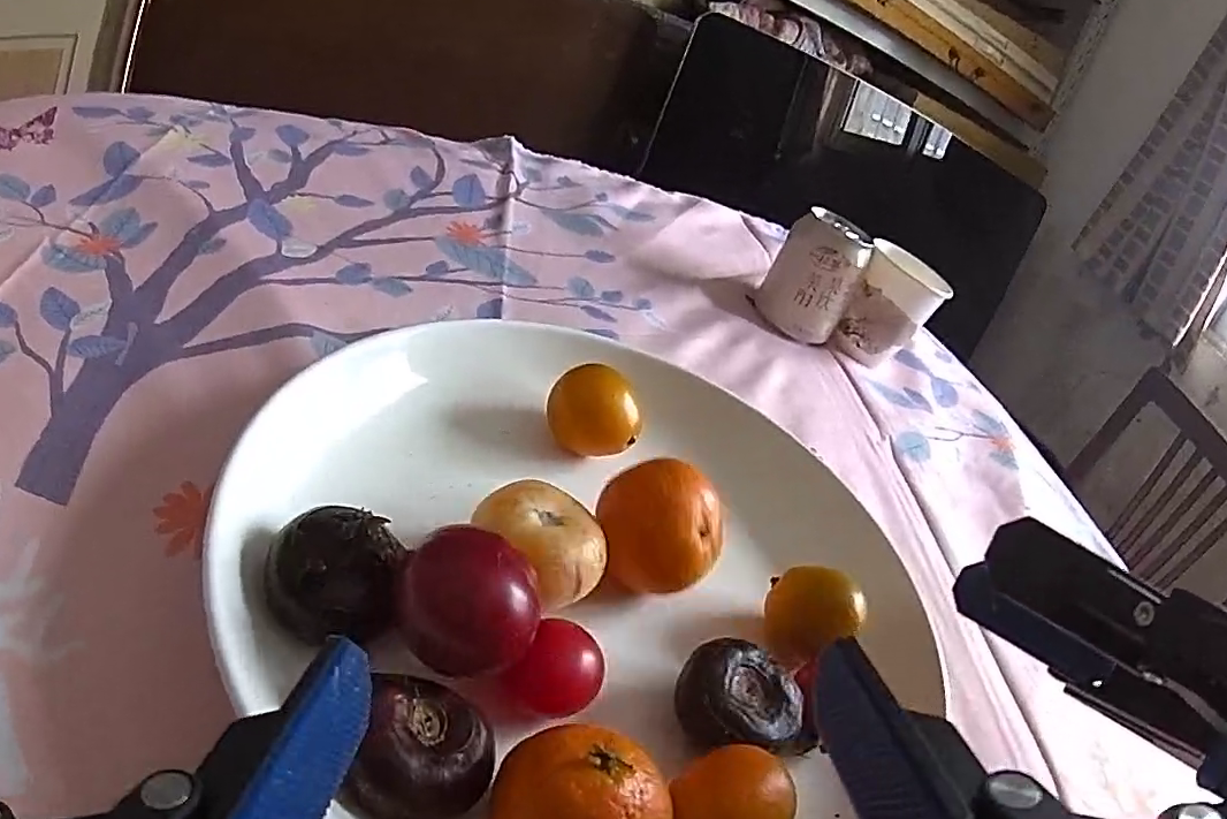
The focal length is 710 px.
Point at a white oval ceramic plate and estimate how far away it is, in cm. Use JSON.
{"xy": [412, 423], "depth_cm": 26.2}
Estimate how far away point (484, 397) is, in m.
0.29
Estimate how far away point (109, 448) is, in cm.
21.4
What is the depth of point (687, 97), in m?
1.04
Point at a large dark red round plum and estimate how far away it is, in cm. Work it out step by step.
Position in the image: (470, 611)
Edges: (469, 525), (469, 675)
Span in pixels = 675 - 525 = 150 px
Real span ≈ 3.9 cm
Distance from the camera = focal length * real span / span in pixels = 710 * 3.9 / 150 = 18.5 cm
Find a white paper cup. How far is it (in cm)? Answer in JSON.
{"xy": [898, 293], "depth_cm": 47.9}
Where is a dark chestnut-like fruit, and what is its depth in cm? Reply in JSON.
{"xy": [425, 761], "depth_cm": 15.5}
